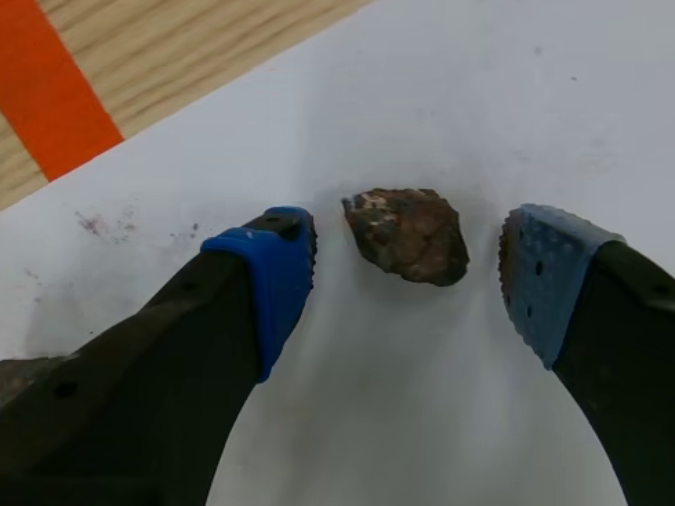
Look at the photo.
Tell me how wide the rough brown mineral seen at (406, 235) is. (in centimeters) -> roughly 2.2 centimeters
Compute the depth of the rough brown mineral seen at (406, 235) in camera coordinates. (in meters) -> roughly 0.103 meters
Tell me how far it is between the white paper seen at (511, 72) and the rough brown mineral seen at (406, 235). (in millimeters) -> roughly 43 millimeters
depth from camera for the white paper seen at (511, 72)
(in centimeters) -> roughly 11.4 centimeters
